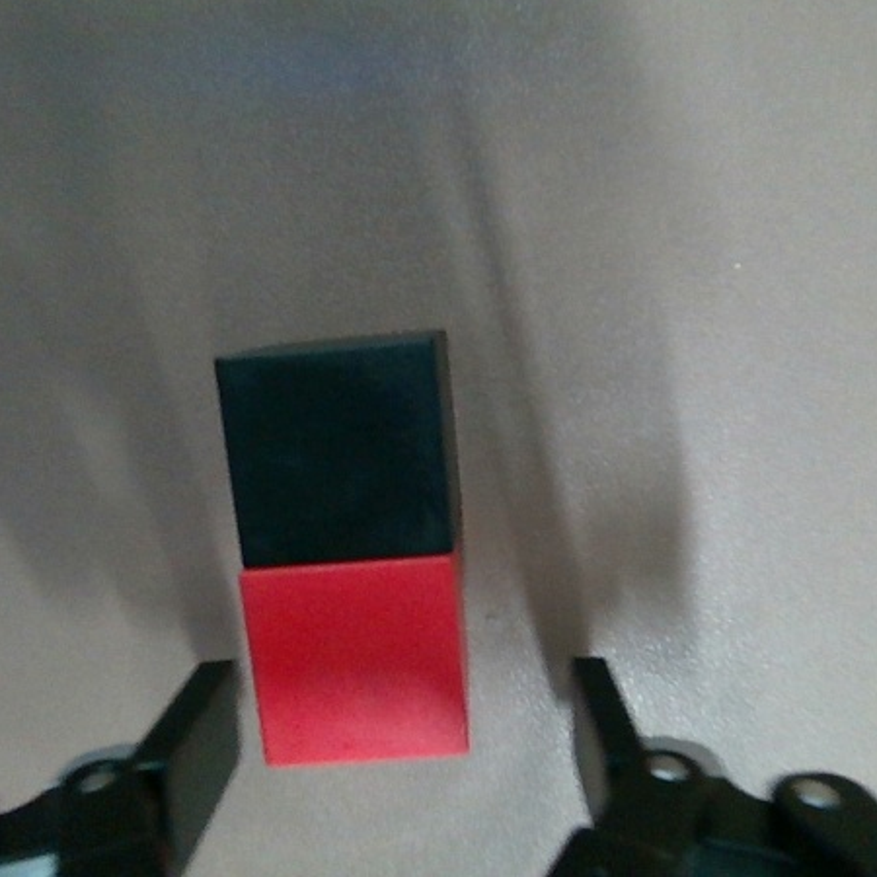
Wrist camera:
The distance from the camera to the red cube at pixel 355,657 is 121 mm.
The width across the black cube at pixel 336,445 works out to 34 mm.
The camera is separated from the black cube at pixel 336,445 by 117 mm.
The direct distance between the red cube at pixel 355,657 and the black cube at pixel 336,445 works out to 35 mm.
